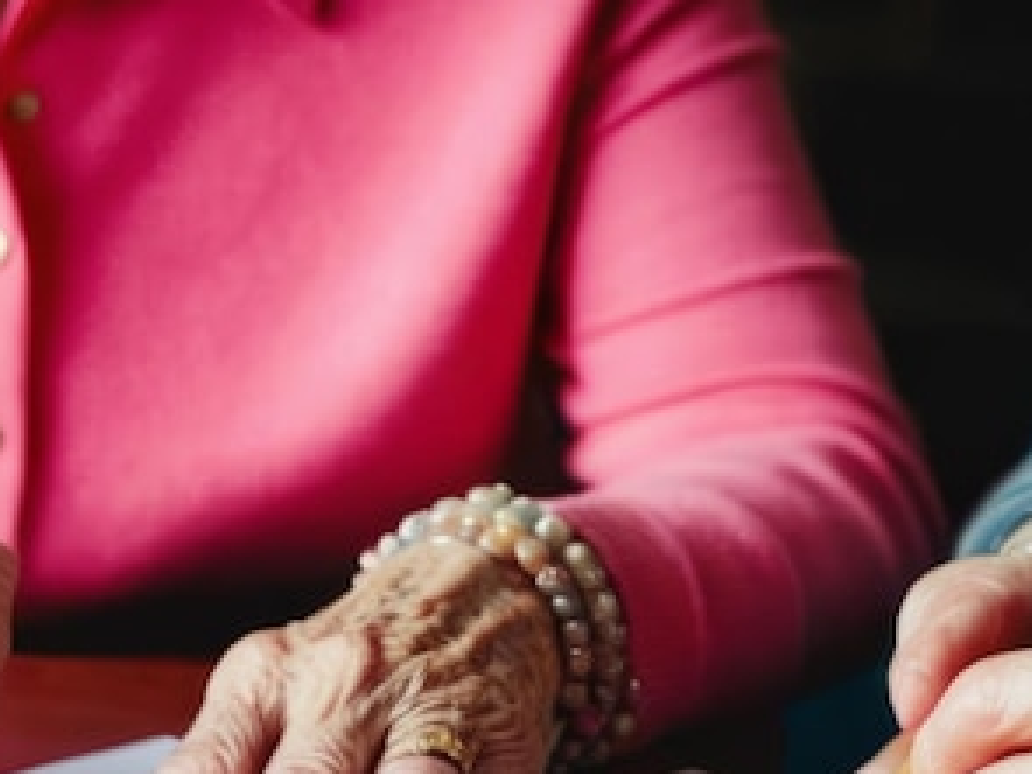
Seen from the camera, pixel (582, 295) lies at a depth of 821 millimetres.
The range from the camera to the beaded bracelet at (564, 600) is 687 millimetres.
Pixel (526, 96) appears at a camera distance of 796 millimetres.
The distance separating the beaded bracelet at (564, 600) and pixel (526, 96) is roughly 152 millimetres.
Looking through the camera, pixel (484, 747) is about 638 millimetres away.
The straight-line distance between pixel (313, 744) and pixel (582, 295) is 221 millimetres.
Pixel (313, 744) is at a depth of 626 millimetres.
